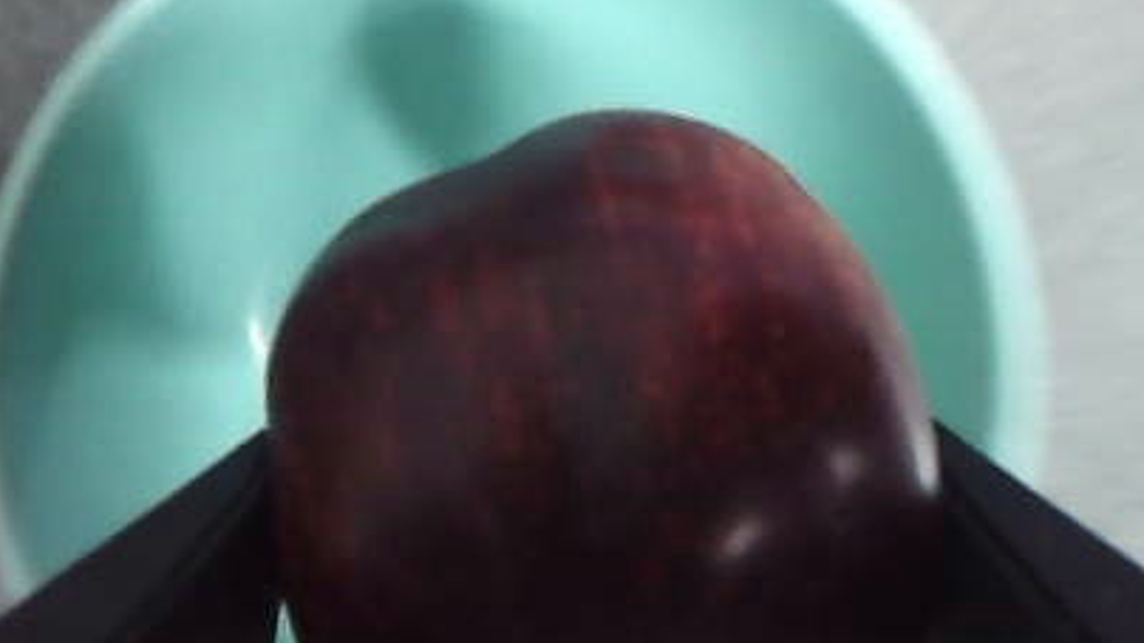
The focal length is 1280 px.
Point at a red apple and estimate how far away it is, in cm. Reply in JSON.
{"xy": [601, 434], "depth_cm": 9.2}
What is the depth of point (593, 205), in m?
0.10
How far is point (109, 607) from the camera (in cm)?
8.9
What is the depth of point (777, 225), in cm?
10.4
